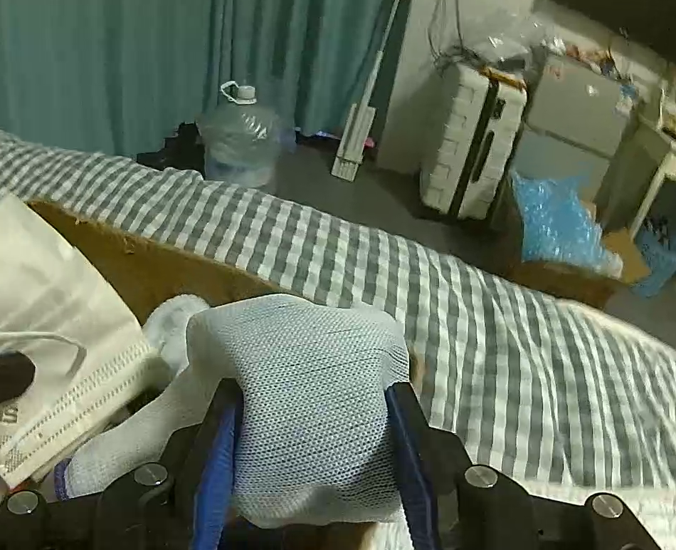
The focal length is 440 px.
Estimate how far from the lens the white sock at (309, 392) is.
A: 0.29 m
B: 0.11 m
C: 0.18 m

B: 0.11 m

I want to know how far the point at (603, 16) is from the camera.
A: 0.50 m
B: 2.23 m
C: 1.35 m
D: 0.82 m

C: 1.35 m

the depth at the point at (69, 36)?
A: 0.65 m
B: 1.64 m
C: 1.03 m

C: 1.03 m

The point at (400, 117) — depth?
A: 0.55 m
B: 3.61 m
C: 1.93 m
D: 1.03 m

C: 1.93 m

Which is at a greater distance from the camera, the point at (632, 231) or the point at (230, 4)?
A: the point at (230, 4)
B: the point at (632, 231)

A: the point at (230, 4)

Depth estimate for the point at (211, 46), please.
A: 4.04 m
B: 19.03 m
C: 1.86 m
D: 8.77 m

C: 1.86 m

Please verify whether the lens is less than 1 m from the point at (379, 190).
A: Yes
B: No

B: No

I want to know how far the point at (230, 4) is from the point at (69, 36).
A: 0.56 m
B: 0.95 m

B: 0.95 m

